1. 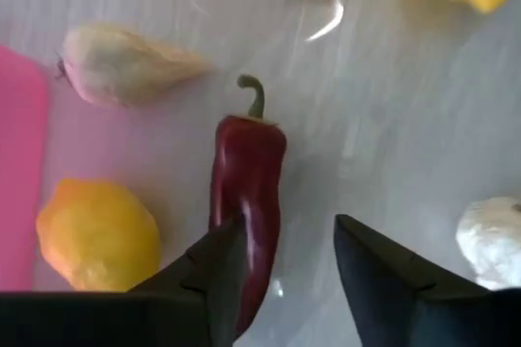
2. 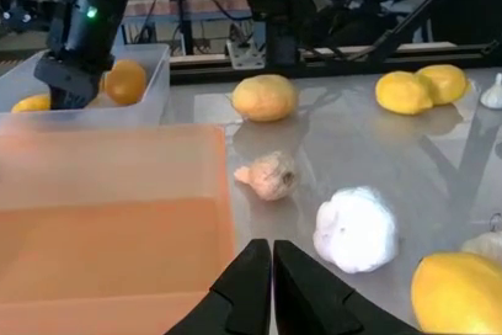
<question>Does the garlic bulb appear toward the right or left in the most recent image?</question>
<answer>Right.</answer>
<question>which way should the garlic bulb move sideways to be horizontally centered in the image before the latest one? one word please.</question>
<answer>Right.</answer>
